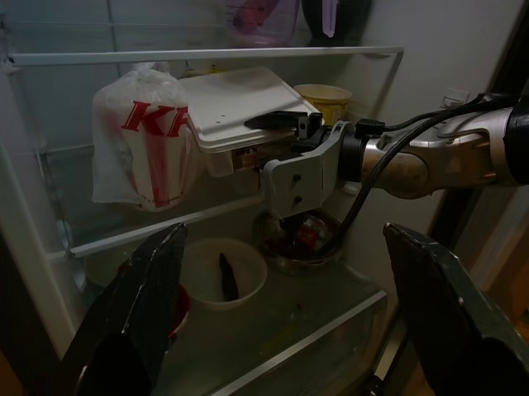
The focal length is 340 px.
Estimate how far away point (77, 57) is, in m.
0.271
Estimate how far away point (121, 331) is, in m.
0.065
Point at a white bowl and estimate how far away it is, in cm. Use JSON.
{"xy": [201, 276], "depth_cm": 58.6}
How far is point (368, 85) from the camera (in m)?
0.534
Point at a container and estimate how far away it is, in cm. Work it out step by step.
Position in the image: (256, 22)
Opposite edges: (226, 23), (295, 23)
Span in the image = 295 - 226 = 69 px
True span ≈ 8.6 cm
Distance from the camera = focal length · true span / span in the image = 340 · 8.6 / 69 = 42.4 cm
